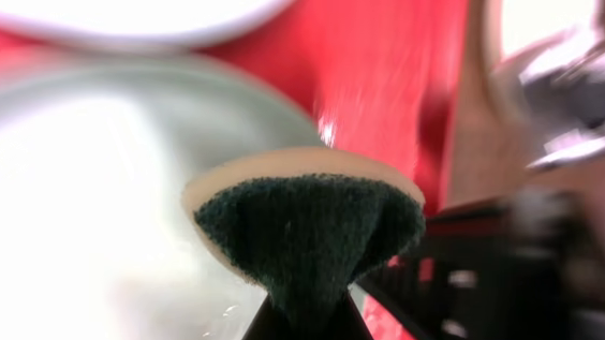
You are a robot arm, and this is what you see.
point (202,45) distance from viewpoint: 13.0 cm
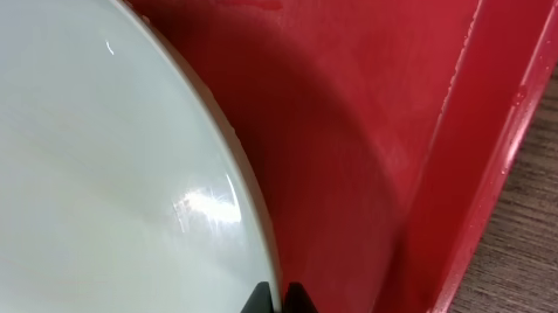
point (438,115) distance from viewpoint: 10.1 cm
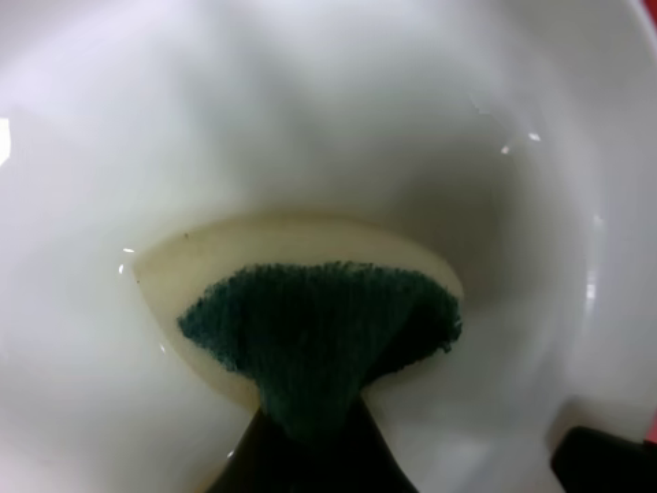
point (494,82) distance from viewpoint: 10.0 cm
